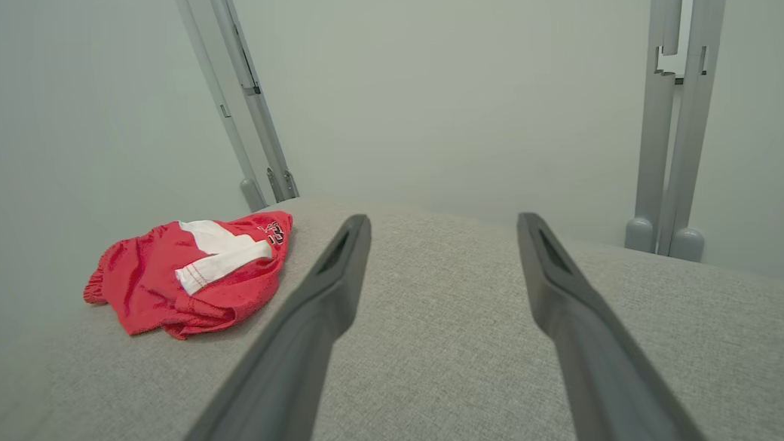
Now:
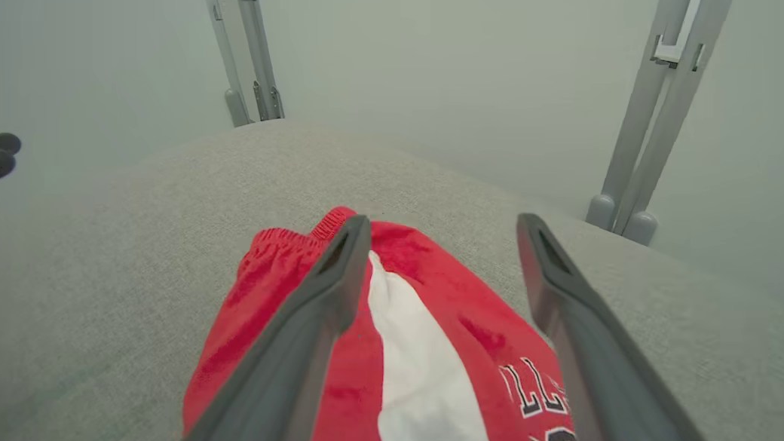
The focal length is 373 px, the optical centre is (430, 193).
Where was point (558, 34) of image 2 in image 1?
[555, 67]
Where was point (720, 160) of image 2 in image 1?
[755, 159]
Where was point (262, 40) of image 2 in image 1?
[270, 128]
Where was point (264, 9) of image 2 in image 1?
[268, 101]
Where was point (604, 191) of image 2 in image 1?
[638, 214]
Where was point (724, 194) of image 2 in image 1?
[769, 193]
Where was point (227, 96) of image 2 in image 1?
[242, 186]
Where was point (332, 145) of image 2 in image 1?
[348, 214]
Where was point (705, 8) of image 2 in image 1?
[698, 13]
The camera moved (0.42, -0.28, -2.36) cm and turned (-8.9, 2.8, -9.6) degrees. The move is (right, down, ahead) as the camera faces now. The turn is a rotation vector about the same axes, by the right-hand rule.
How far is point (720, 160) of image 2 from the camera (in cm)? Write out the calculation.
Same point in image 1: (755, 159)
Lens distortion: too large to triangulate
Depth ≈ 51.4 cm
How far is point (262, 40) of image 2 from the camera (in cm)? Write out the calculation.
Same point in image 1: (270, 128)
Lens distortion: small
With the camera's turn undone = (270, 128) rotated by (8.9, -2.8, 9.6) degrees = (259, 34)
Parallax in y = 34 - 40 = -6 px, too small to triangulate
Depth ≈ 108.5 cm
